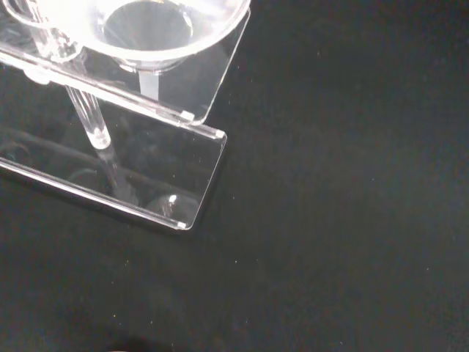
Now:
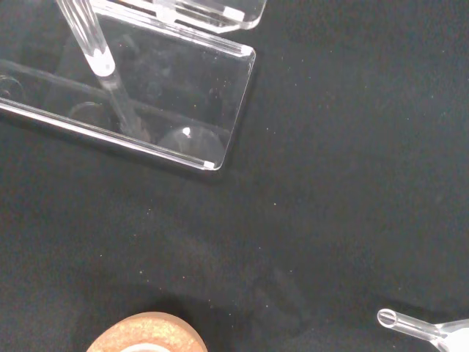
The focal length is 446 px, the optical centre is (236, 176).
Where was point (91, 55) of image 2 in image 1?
[92, 132]
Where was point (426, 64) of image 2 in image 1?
[367, 153]
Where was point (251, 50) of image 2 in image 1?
[223, 134]
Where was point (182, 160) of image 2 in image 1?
[159, 220]
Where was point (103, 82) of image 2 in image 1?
[100, 153]
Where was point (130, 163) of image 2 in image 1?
[115, 220]
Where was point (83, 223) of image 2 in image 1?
[69, 270]
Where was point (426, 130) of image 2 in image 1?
[366, 207]
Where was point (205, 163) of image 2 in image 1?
[178, 223]
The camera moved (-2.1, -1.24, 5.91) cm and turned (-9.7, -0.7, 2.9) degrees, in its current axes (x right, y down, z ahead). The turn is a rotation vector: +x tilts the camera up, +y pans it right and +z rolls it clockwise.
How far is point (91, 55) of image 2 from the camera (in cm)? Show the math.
Match in image 1: (92, 132)
Lens distortion: small
Corrected for the turn = (92, 132) rotated by (9.7, 0.7, -2.9) degrees = (90, 62)
Parallax in y = 62 - 55 = 7 px, too small to triangulate
Depth: about 28.5 cm
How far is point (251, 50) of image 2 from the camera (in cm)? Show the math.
Match in image 1: (223, 134)
Lens distortion: small
Corrected for the turn = (223, 134) rotated by (9.7, 0.7, -2.9) degrees = (224, 56)
Parallax in x = 224 - 251 = -27 px
Pixels from centre = 224 - 236 = -12 px
Depth = (focal length * move right - pixels from centre * move ahead) / parallax = (446 * (-2.1) - (-12) * 5.91) / (-27) = (-936.6 - (-70.92)) / (-27) = -865.68 / (-27) = 32.1 cm
